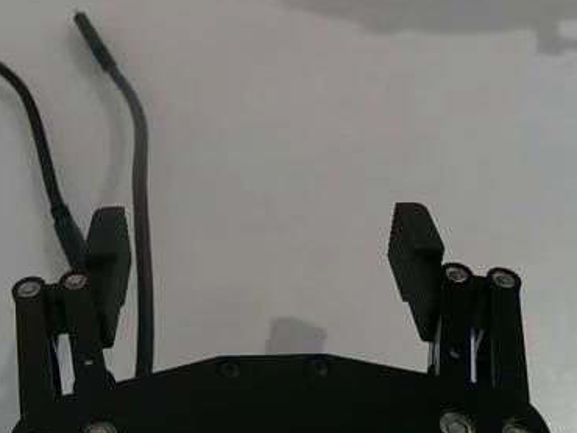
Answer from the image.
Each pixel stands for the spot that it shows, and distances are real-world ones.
how far between the spot at (516, 58) and the spot at (385, 42) About 2.2 in.
Say the depth of the spot at (234, 36). About 10.7 in.
In three-dimensional space, how far apart are the spot at (453, 251) and the spot at (342, 298)? About 1.7 in.
What is the depth value of the spot at (516, 58)? About 10.5 in.
What's the depth of the spot at (144, 73) in this frame? About 10.2 in.
